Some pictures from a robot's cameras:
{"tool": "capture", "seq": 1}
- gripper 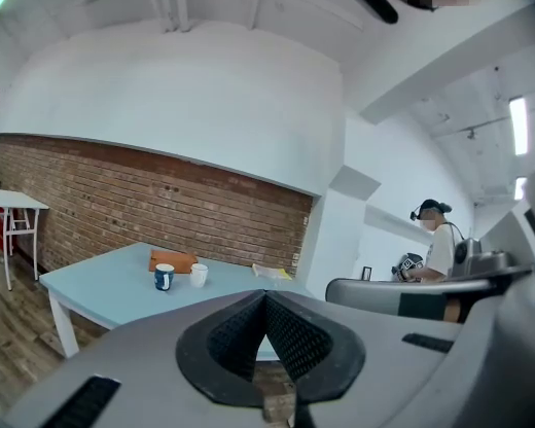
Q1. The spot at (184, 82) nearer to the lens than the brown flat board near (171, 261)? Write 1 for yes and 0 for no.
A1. 0

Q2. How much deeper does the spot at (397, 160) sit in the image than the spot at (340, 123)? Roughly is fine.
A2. ~33 cm

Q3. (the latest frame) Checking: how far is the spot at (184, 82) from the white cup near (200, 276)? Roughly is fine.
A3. ~135 cm

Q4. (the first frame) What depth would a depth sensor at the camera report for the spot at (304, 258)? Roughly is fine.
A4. ~115 cm

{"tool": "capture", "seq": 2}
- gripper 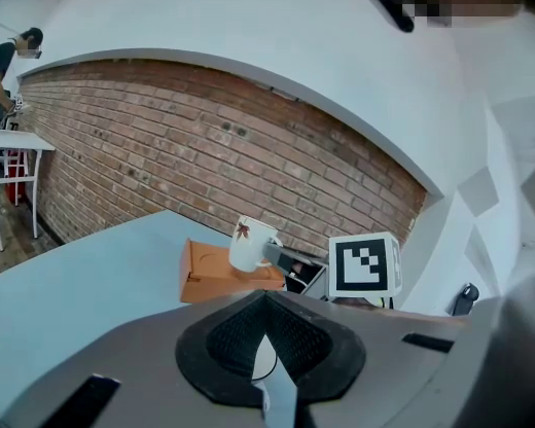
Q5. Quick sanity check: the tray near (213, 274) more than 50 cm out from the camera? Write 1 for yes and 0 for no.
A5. 0

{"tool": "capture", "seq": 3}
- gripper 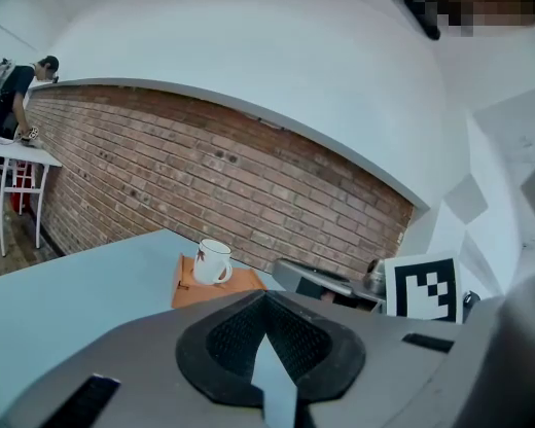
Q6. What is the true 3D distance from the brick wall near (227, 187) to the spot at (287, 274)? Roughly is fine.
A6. ~59 cm

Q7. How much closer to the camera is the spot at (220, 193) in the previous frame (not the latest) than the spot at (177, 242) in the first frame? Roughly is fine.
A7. 36 cm

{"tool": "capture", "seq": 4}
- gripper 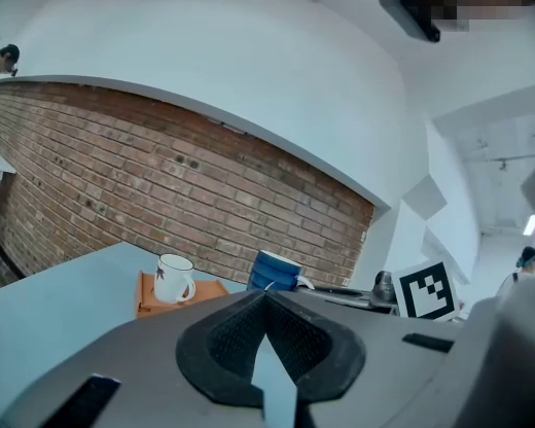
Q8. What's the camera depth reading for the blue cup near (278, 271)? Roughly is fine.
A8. ~20 cm

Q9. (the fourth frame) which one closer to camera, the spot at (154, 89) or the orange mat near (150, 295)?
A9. the orange mat near (150, 295)

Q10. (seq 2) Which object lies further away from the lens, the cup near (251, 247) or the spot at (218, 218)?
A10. the spot at (218, 218)

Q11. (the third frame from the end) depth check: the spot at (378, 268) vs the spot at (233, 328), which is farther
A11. the spot at (378, 268)

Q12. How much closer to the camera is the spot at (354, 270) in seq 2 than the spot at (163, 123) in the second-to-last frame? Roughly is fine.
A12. 51 cm

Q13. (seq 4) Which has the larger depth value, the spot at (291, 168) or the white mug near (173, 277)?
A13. the spot at (291, 168)

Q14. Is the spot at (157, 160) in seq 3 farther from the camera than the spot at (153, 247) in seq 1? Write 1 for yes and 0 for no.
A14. 0

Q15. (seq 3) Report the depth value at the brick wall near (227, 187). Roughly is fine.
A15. ~69 cm

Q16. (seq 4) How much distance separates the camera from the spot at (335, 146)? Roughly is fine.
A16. ~65 cm

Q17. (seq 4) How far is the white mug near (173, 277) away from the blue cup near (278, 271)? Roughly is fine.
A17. ~20 cm

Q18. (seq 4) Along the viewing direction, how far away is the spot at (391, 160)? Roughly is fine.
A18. ~77 cm

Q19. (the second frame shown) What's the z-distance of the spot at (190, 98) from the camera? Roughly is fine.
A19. ~55 cm

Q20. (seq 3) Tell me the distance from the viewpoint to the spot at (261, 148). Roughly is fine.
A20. ~69 cm

